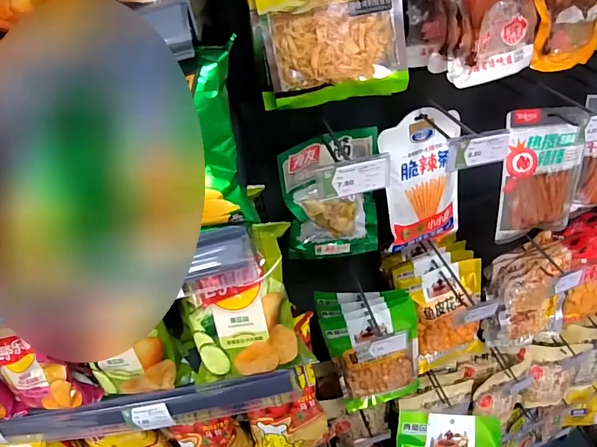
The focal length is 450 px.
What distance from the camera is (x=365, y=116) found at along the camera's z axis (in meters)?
0.71

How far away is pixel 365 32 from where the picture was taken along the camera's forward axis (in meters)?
0.48

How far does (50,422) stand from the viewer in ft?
1.80

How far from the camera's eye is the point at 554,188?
66.2 cm

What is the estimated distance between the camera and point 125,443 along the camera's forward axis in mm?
645

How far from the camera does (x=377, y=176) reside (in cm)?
47.8

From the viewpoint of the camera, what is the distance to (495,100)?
2.691 ft
